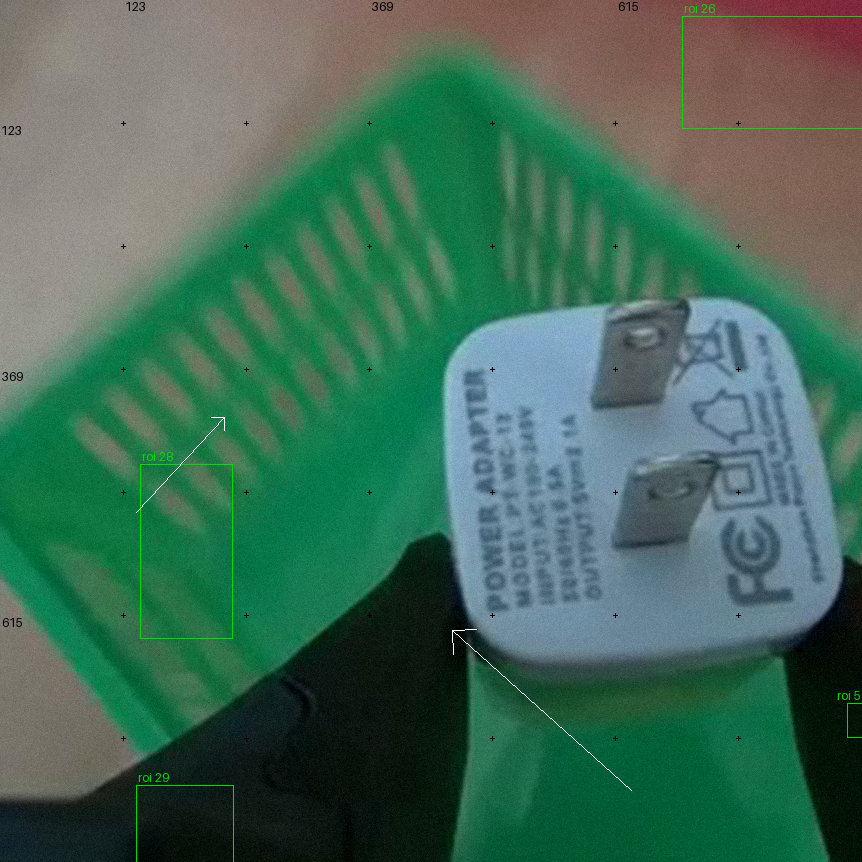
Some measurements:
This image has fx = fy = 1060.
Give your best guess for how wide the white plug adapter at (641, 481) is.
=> 3.2 cm
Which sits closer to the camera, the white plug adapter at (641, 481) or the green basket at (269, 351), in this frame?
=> the white plug adapter
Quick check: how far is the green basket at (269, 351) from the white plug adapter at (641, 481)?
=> 12.4 cm
